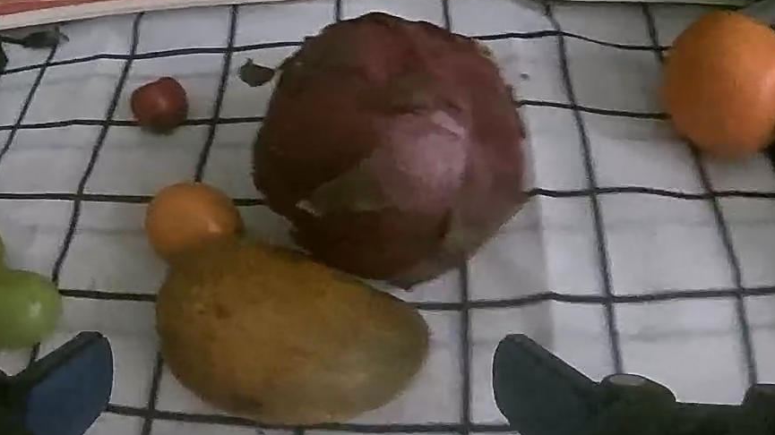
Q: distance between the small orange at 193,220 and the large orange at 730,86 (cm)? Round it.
Around 18 cm.
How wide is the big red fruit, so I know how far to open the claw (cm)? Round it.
Around 8 cm.
